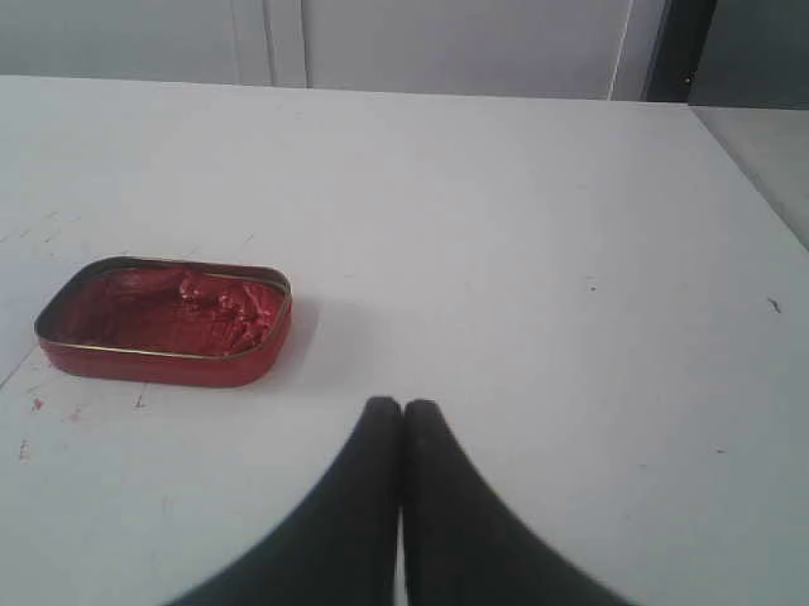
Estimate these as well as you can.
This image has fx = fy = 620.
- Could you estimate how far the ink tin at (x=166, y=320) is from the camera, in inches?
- around 14.1 inches
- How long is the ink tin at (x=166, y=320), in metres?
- around 0.134 metres
